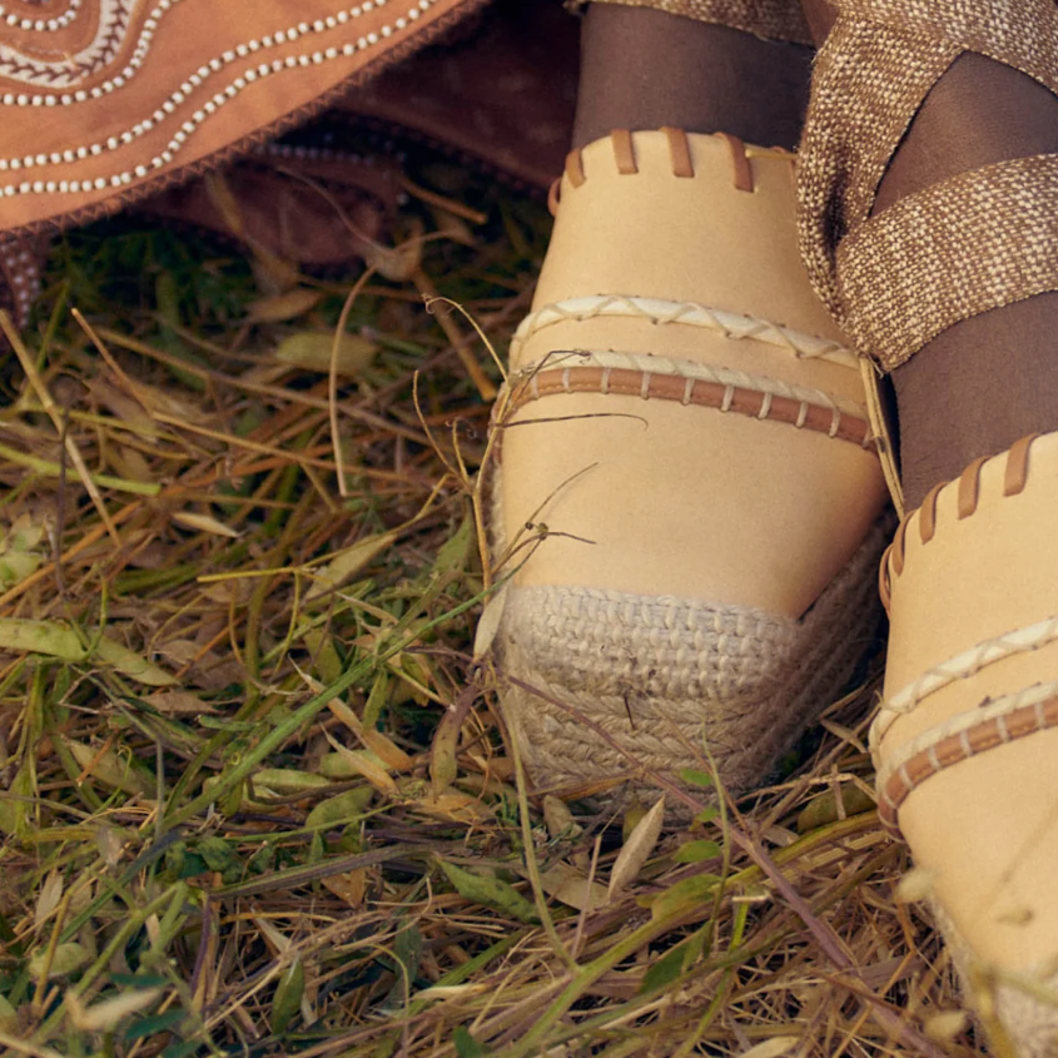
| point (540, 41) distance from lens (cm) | 75.5 |
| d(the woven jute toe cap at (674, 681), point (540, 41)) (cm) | 26.0 |
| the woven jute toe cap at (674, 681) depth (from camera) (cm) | 55.4 |
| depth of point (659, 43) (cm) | 64.8 |
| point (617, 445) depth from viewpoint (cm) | 57.8 |
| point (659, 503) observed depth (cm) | 56.8 |
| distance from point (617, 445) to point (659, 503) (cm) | 1.9 |
